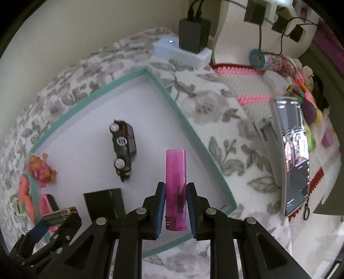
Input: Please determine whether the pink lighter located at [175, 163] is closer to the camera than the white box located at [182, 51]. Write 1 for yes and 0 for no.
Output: 1
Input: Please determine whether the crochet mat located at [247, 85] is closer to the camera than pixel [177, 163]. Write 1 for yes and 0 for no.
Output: 0
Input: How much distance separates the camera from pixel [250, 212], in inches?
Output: 5.5 in
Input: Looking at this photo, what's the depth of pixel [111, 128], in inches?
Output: 5.4 in
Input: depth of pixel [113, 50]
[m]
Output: 0.251 m
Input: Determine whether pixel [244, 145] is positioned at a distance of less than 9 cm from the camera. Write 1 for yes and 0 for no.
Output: 0
